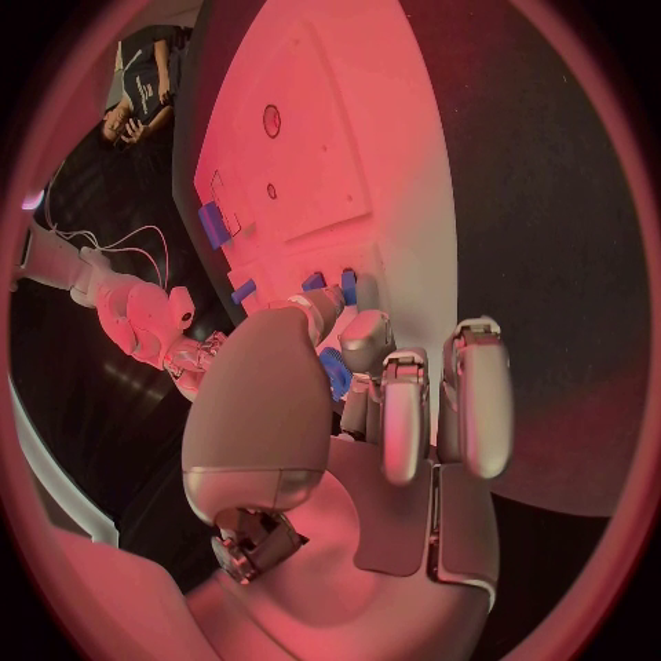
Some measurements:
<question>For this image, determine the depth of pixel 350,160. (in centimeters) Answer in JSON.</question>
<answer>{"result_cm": 9.5}</answer>
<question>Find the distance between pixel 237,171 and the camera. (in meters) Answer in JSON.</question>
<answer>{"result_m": 0.162}</answer>
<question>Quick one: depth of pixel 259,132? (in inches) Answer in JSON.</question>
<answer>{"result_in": 4.6}</answer>
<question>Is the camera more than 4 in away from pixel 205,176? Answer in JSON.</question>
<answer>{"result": true}</answer>
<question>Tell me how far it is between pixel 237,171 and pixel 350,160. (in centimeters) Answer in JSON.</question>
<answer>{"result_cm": 14.6}</answer>
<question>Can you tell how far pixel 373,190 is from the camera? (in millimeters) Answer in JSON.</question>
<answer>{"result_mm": 103}</answer>
